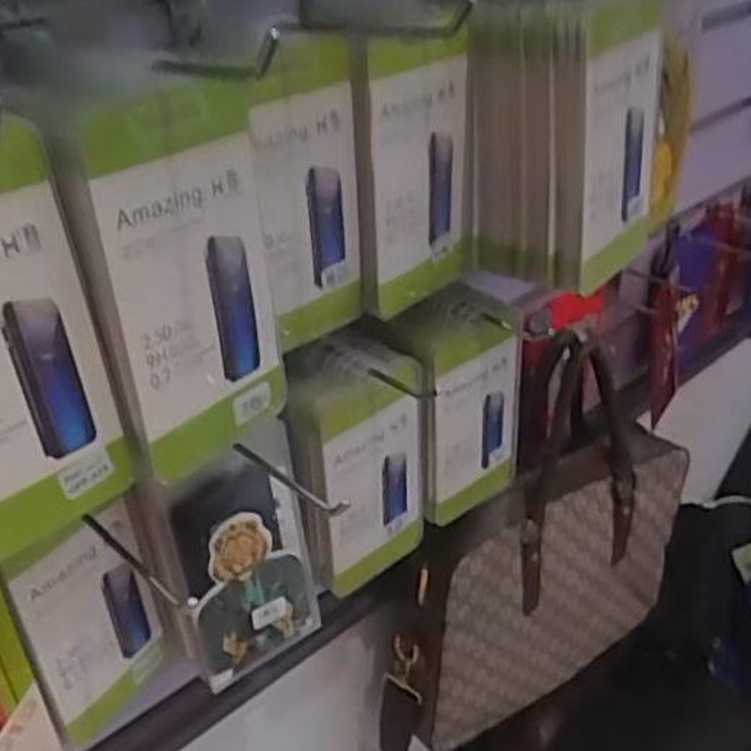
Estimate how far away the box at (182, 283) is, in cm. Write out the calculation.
Edges: (156, 89), (206, 463)
Real size ≈ 16.5 cm
Size in pixels = √((206 - 156)² + (463 - 89)²) = 377 px
Focal length ≈ 830 px
Distance = focal length · real size / size in pixels = 830 · 16.5 / 377 = 36.3 cm
